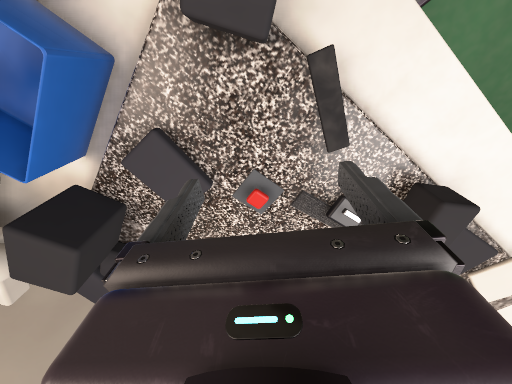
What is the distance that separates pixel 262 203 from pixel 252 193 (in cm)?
3.6

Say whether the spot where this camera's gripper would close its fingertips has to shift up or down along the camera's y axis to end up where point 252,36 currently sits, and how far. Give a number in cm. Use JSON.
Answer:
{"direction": "up", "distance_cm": 23.8}

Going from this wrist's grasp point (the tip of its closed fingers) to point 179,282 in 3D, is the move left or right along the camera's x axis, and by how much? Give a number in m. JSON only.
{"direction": "left", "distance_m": 0.034}

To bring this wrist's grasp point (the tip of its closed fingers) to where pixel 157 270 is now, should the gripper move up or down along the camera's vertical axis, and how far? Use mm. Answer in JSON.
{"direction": "down", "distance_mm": 36}

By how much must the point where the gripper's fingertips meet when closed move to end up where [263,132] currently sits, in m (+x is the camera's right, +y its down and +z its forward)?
(0.007, -0.124, 0.284)

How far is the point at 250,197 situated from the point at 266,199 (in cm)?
4.0

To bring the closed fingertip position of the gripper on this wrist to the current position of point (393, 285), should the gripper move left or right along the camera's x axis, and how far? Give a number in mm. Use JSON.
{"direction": "right", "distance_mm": 27}

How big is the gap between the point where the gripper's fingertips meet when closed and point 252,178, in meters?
0.339

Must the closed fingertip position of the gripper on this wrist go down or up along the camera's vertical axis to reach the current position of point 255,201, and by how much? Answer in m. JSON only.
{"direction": "down", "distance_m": 0.032}

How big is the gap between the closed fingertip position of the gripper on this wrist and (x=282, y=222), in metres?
0.430

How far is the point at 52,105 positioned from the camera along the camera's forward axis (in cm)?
35.0

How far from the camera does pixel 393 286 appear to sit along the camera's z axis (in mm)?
52

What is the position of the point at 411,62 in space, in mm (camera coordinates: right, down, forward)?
(320, -267, 412)

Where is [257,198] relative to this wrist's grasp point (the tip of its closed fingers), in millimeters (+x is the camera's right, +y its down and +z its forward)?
(-6, 25, 327)

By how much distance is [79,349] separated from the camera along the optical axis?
0.166ft

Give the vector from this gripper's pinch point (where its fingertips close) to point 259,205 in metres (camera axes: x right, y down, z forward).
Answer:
(-0.001, 0.043, 0.337)

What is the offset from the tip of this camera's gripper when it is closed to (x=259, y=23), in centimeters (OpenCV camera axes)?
(-0.4, -24.7, 14.1)

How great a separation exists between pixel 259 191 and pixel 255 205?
3.9 cm

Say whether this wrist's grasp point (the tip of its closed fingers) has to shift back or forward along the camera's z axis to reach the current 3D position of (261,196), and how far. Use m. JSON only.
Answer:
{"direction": "forward", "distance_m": 0.324}

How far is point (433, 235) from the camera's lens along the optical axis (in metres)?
0.079
